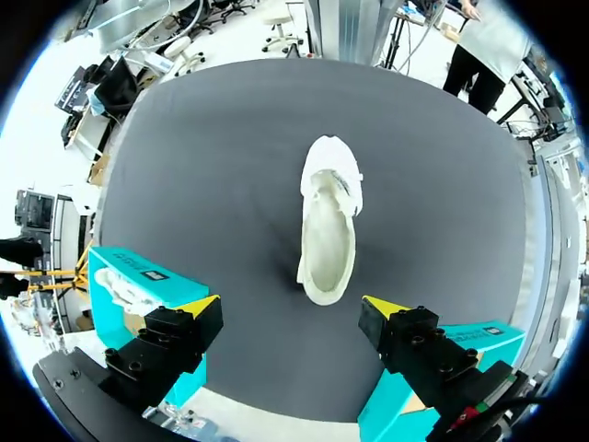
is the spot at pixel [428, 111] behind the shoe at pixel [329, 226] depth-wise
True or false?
True
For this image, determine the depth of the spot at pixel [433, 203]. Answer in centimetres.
33.0 centimetres
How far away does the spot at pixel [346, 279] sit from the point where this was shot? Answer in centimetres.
26.3 centimetres
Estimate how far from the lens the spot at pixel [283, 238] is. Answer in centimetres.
36.6 centimetres
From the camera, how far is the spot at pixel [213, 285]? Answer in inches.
14.9 inches
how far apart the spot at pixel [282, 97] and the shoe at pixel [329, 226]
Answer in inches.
13.8 inches
